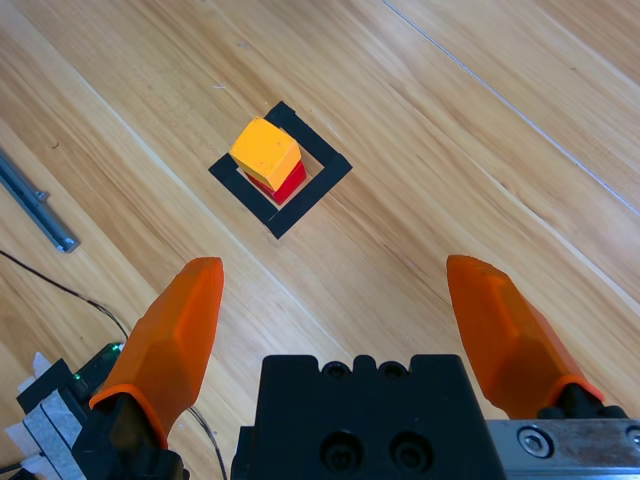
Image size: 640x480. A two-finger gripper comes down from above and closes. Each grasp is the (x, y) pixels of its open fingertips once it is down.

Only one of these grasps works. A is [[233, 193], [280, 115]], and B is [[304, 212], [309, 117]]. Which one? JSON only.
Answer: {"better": "A", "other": "slips"}

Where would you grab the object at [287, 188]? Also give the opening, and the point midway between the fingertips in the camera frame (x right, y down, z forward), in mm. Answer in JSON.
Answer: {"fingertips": [[263, 209], [276, 114]], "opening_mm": 86, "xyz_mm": [-43, -75, 339]}

